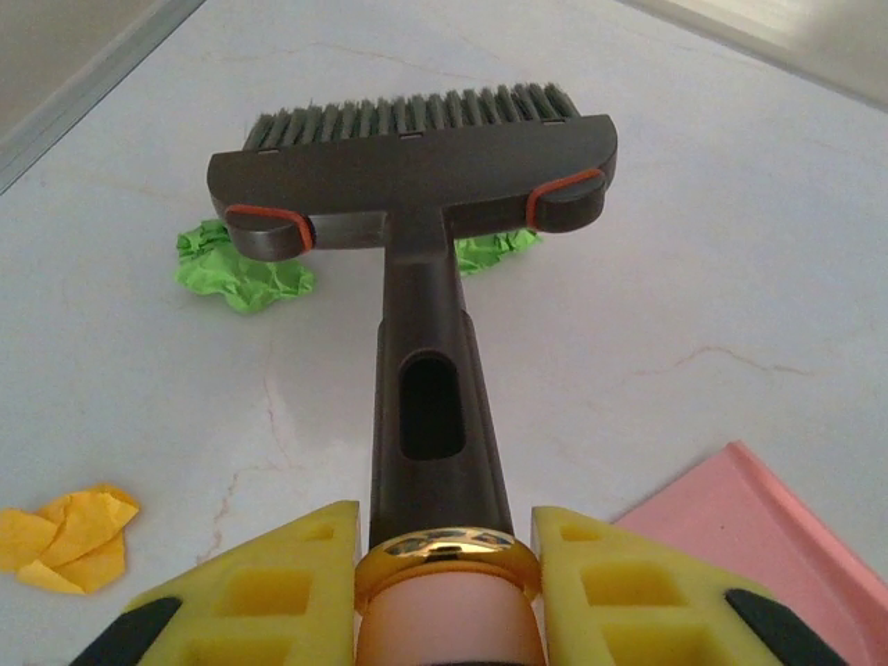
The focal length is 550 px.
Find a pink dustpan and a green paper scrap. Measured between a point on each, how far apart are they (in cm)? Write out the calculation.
Pink dustpan: pixel (729, 512), depth ≈ 28.4 cm
Green paper scrap: pixel (214, 267), depth ≈ 27.3 cm
Difference across the image ≈ 29.4 cm
Depth difference = 28.4 - 27.3 = 1.1 cm
Total distance = √(difference across the image² + depth difference²) = √(29.4² + 1.1²) = 29.4 cm
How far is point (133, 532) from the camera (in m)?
0.238
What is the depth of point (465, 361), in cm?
11.2
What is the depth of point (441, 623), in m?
0.069
